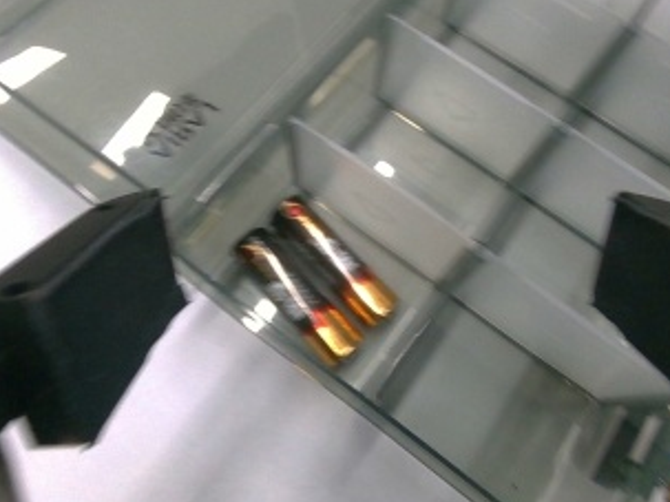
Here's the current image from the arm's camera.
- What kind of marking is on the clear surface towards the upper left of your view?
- Dark lettering
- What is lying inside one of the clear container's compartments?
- Two batteries
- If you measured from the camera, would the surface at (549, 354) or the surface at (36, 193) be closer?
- the surface at (549, 354)
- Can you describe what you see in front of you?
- I see a clear container split into compartments by upright dividers, resting on a pale surface. Two black and copper-coloured batteries lie side by side in one compartment, and the other compartments in view look empty. Dark gripper fingers show at the left and right edges of the view.
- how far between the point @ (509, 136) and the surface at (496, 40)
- 6.1 centimeters
